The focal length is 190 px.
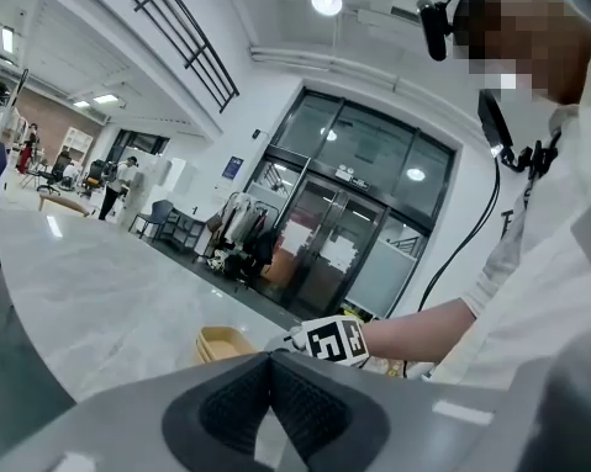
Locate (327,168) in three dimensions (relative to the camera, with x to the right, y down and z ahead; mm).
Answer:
(603, -1264, 3439)

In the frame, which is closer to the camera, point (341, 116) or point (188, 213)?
point (188, 213)

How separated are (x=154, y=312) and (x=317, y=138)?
4038 millimetres

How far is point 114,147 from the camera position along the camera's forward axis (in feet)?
13.177

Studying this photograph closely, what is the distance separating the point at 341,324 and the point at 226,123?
4477 millimetres

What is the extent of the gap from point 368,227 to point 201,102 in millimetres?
3725

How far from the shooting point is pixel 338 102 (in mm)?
3758

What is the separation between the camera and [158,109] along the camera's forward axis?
9.548 feet

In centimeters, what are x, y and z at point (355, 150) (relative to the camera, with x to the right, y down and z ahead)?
(119.7, -168.4, 355.3)

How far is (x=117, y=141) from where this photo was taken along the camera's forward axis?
418.9 cm

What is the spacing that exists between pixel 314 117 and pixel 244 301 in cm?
391.3

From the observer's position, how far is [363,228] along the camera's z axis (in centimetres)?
329.8

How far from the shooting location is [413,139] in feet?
11.362

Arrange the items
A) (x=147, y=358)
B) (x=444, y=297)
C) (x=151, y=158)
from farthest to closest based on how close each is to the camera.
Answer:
1. (x=151, y=158)
2. (x=444, y=297)
3. (x=147, y=358)

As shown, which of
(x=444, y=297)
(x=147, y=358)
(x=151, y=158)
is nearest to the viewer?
(x=147, y=358)

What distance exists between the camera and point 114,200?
2.760 meters

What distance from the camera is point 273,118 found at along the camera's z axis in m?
3.513

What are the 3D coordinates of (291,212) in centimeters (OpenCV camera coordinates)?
(-6.5, -43.6, 346.5)

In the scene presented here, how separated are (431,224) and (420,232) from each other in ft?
0.803

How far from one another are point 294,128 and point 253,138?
913mm

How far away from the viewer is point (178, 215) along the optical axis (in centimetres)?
320.5

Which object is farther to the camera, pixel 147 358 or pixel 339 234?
pixel 339 234

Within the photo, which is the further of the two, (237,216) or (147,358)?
(237,216)
